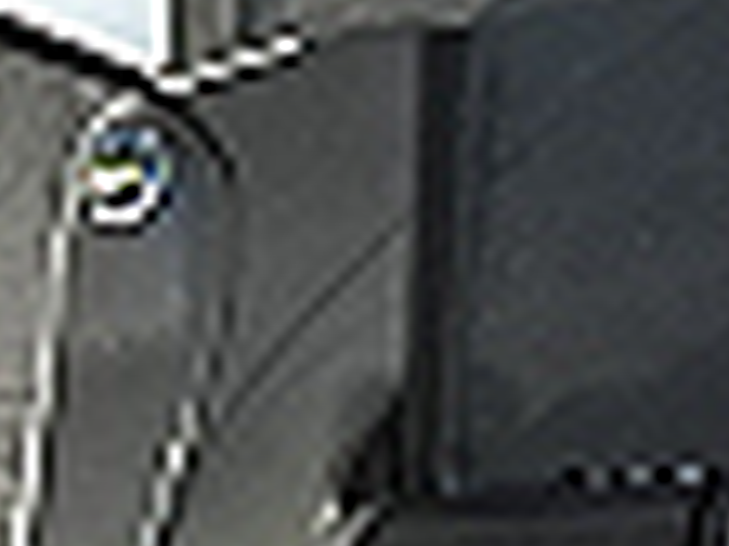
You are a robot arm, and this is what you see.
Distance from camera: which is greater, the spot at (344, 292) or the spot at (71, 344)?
the spot at (71, 344)
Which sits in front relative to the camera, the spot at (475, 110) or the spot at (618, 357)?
the spot at (618, 357)
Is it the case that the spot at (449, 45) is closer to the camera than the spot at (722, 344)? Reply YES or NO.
NO
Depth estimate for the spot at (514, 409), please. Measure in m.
0.502 meters
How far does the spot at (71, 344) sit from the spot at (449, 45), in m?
0.257 meters
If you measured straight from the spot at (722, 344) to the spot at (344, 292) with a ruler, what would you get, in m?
0.178 meters
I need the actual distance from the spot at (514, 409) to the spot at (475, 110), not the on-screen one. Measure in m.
0.158 meters
